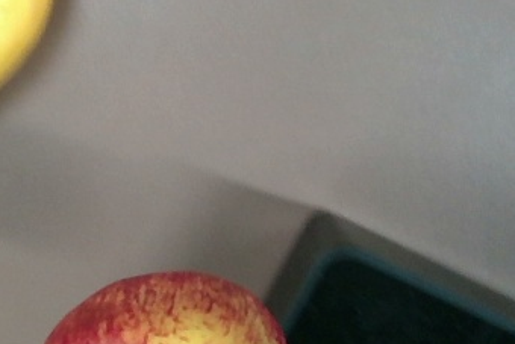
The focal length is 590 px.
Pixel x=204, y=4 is 0 mm above the table.
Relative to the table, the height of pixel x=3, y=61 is 34 mm.
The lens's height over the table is 344 mm.
